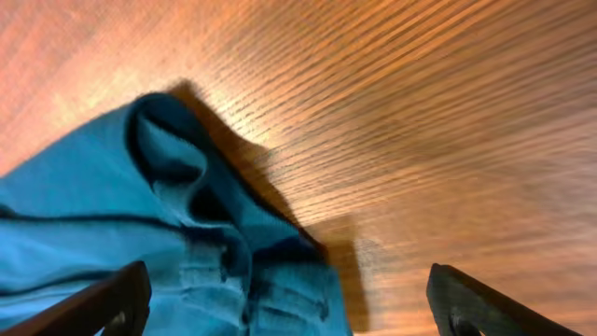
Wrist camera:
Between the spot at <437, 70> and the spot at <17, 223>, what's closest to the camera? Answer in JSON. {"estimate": "spot at <437, 70>"}
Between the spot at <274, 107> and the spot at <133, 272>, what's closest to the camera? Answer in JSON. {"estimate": "spot at <133, 272>"}
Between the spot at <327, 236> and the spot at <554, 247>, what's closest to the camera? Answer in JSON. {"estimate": "spot at <554, 247>"}
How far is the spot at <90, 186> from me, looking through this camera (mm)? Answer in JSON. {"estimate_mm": 202}
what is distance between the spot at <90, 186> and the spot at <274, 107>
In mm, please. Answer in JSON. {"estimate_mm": 147}
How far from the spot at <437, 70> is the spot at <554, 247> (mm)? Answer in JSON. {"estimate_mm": 84}
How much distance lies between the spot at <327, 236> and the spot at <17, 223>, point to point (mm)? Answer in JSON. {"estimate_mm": 265}
